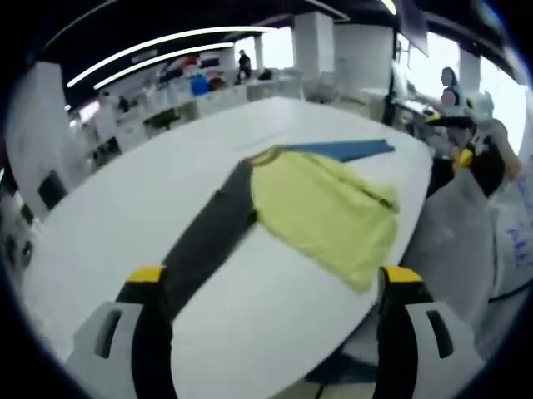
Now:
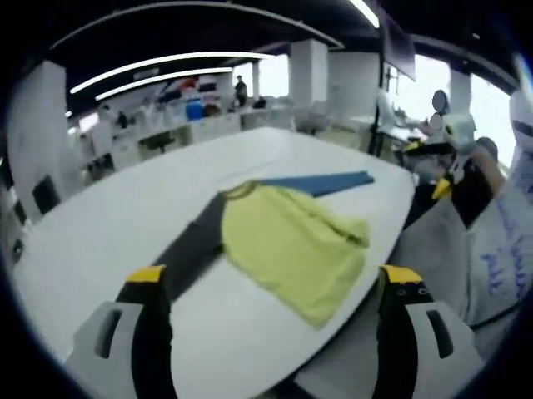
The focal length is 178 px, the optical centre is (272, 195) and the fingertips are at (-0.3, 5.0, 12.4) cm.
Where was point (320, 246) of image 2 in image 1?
[355, 210]
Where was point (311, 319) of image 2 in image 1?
[354, 284]
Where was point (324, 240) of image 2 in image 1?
[358, 204]
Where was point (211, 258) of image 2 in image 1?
[245, 226]
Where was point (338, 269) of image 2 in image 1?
[374, 234]
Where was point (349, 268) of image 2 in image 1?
[385, 233]
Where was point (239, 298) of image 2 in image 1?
[278, 266]
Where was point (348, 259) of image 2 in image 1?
[383, 224]
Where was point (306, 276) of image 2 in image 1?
[345, 240]
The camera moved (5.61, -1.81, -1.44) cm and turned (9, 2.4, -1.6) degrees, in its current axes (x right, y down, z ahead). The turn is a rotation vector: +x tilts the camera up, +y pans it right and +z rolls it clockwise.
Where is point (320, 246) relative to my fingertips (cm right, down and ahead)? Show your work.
In image 1: (355, 210)
Lens distortion: too large to triangulate
Estimated depth ≈ 35.6 cm
Right of the camera ≈ 10.1 cm
Down from the camera ≈ 10.9 cm
From the fingertips = (right, down, depth) − fingertips = (10.1, 10.9, 35.6) − (-0.3, 5.0, 12.4) = (10.4, 5.9, 23.2) cm
Between the fingers? no
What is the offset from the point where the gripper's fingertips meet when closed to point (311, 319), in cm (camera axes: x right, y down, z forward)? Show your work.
In image 1: (354, 284)
Lens distortion: too large to triangulate
Estimated depth ≈ 22.6 cm
Right of the camera ≈ 6.1 cm
Down from the camera ≈ 19.8 cm
From the fingertips = (right, down, depth) − fingertips = (6.1, 19.8, 22.6) − (-0.3, 5.0, 12.4) = (6.4, 14.8, 10.2) cm
Between the fingers? no
